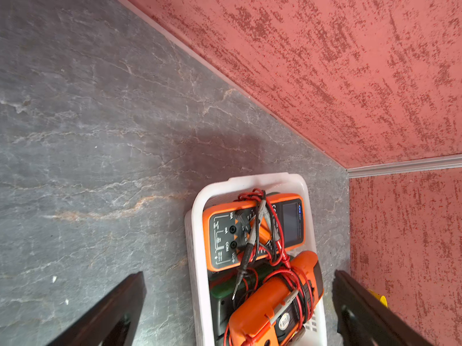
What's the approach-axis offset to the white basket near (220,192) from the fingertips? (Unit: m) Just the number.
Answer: 0.154
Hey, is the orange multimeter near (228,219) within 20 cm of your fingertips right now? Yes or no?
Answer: yes
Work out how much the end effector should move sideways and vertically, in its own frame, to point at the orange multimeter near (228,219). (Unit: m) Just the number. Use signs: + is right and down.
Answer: [-0.011, 0.075]
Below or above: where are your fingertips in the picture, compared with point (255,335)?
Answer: above
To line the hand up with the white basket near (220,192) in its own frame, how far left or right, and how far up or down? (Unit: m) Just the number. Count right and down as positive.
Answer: [-0.021, 0.050]
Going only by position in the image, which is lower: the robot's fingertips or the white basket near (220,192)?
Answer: the robot's fingertips
